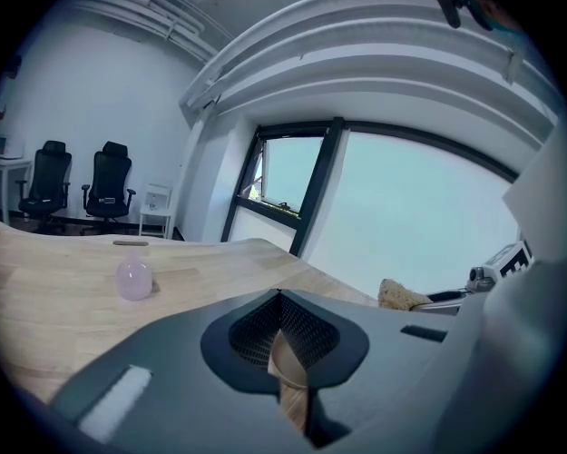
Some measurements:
Operator: The surface at 264,118 closer than 80 centimeters to the lens?
Robot: nope
Operator: I'd like the distance from the camera to the surface at 275,120. Tell me briefly.
Robot: That's 120 centimeters.
Operator: Is the distance from the camera to the surface at 232,131 greater than the distance to the surface at 200,246?
Robot: yep
Operator: What distance is there between the surface at 275,120 and the surface at 232,131? Tell me briefly.
Robot: Straight line: 46 centimeters.
Operator: Checking: how far is the surface at 170,124 from the surface at 183,133? Tell me briefly.
Robot: roughly 25 centimeters
Operator: Find the real distance, not the image one, between the surface at 200,246 and the surface at 172,226. Tell me briefly.
Robot: Around 162 centimeters.
Operator: Which is at less depth: the surface at 183,133 or the surface at 170,124? Tell me briefly.
Robot: the surface at 170,124
